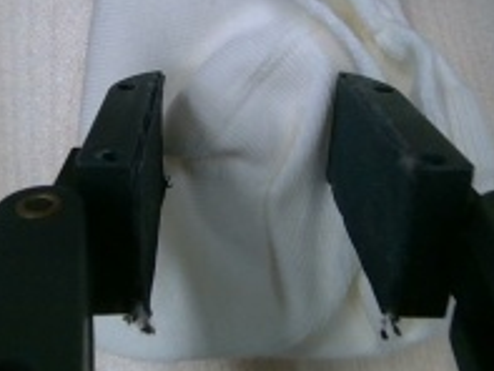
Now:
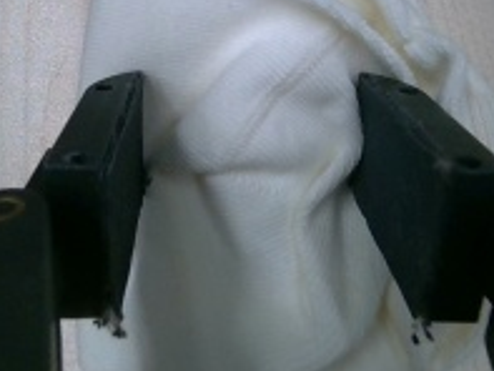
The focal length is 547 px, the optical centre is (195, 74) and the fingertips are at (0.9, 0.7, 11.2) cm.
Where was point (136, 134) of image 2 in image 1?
[158, 131]
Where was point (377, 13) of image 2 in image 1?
[349, 7]
